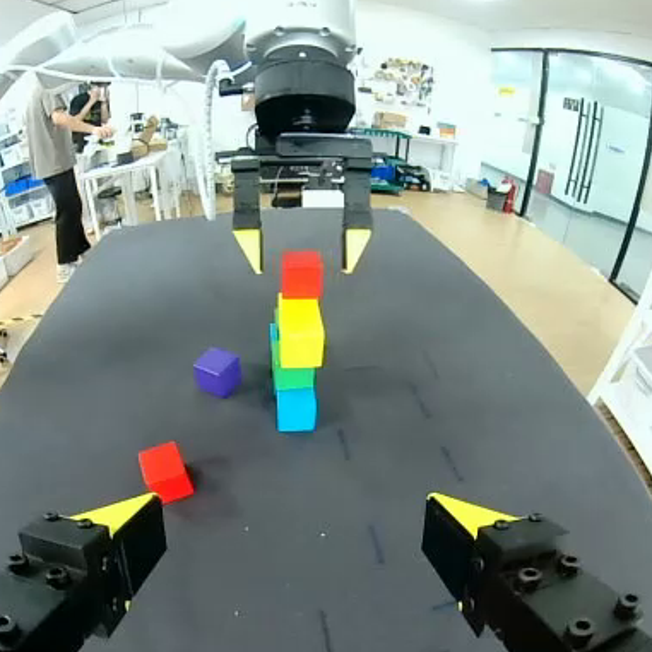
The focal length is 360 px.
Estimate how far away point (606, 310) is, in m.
2.105
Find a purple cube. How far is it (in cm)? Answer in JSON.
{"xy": [218, 367], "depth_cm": 31.2}
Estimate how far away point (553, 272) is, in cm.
248.8
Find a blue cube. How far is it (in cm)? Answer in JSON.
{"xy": [298, 406], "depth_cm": 28.7}
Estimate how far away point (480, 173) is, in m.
4.196
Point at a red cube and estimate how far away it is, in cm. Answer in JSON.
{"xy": [161, 462], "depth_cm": 23.5}
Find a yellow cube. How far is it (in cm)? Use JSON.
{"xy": [298, 315], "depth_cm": 26.6}
